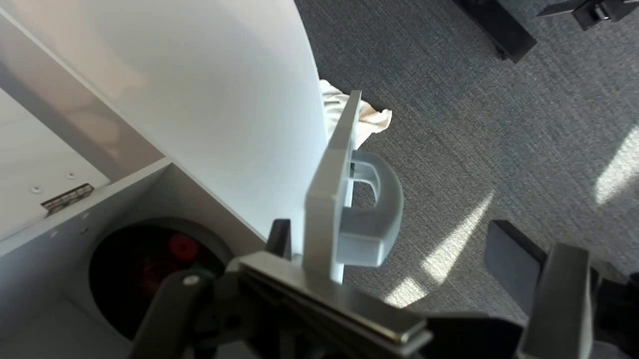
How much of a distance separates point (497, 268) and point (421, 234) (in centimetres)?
116.4

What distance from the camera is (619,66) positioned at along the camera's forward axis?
1023 millimetres

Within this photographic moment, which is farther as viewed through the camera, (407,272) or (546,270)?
(407,272)

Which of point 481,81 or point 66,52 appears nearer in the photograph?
point 66,52

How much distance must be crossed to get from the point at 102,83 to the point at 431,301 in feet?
4.131

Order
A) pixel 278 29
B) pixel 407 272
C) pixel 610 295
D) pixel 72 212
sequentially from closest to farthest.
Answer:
pixel 610 295 < pixel 72 212 < pixel 278 29 < pixel 407 272

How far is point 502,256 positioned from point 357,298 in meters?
0.084

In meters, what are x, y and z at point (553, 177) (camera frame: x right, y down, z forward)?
(0.728, -0.012, 1.150)

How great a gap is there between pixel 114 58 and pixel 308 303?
18.26 inches

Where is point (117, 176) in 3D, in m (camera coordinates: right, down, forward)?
(-0.240, -0.006, 0.432)

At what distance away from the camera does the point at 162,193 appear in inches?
16.91

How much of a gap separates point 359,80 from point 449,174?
0.421 m

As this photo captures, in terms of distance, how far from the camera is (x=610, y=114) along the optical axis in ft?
3.495

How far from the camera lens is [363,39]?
109.4 centimetres

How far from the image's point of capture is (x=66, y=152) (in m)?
0.304

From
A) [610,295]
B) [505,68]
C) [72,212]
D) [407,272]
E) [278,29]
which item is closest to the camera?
[610,295]

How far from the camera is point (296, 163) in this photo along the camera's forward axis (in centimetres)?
47.4

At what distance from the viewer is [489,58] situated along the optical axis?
1.065 meters

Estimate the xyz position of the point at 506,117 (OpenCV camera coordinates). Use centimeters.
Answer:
(56.3, -19.5, 111.1)

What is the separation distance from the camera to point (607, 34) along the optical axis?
1.002m

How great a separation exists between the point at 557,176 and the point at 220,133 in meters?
1.104

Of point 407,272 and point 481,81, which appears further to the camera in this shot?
point 407,272

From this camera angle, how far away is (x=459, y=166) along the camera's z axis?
1180 mm
